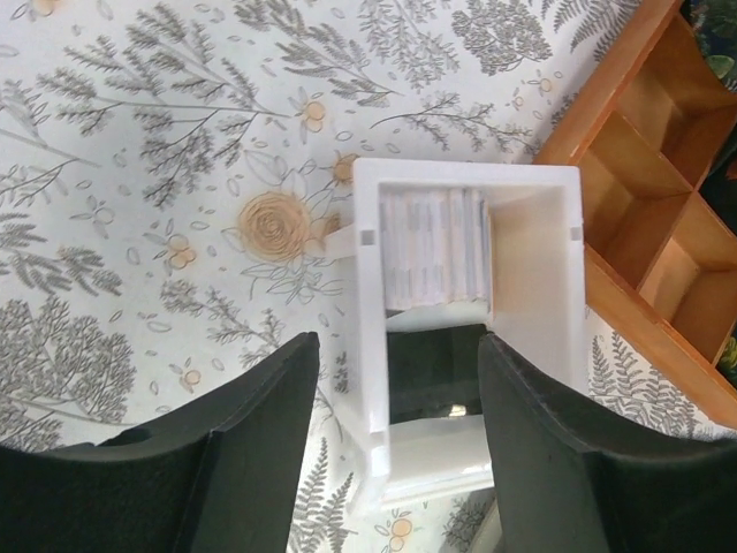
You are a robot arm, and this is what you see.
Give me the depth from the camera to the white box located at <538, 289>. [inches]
11
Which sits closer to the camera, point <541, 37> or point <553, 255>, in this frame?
point <553, 255>
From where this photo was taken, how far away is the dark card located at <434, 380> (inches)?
12
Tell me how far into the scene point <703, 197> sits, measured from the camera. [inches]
13
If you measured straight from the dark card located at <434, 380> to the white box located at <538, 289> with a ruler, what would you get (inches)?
3
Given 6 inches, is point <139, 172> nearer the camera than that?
no
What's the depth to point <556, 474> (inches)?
3
